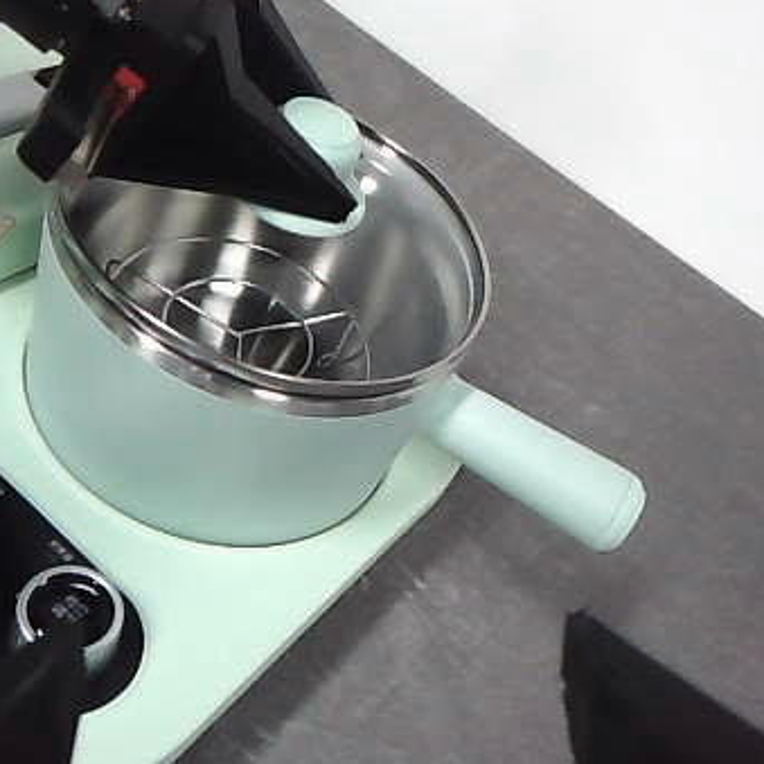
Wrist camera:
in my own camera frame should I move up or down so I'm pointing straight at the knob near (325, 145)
up
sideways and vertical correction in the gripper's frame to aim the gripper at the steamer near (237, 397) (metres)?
0.026 m left, 0.037 m down
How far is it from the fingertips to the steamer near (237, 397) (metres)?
0.189 m
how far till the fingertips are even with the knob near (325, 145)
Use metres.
0.222 m
